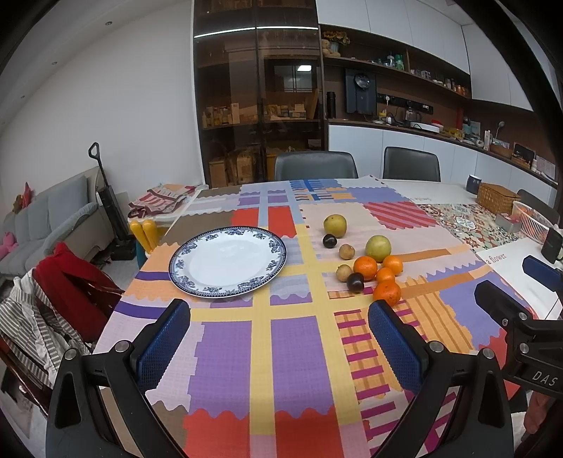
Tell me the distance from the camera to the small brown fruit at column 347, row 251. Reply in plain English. The depth is 367 mm.
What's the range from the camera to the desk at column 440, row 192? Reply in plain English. Depth: 724 mm.
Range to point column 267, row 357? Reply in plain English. Roughly 225 mm from the viewpoint.
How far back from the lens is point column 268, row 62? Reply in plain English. The camera is 1094 mm from point column 268, row 62.
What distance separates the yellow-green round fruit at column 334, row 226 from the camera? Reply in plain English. The yellow-green round fruit at column 334, row 226 sits about 422 mm away.
